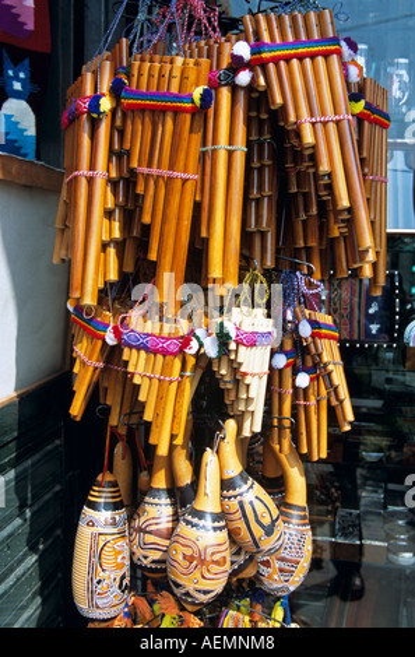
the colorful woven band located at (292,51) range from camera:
4 feet.
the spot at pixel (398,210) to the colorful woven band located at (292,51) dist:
2 feet.
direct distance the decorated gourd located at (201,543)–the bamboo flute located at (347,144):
2 feet.
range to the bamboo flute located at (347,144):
4 feet.
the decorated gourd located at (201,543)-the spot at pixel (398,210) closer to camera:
The decorated gourd located at (201,543).
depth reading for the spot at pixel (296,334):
5 feet.
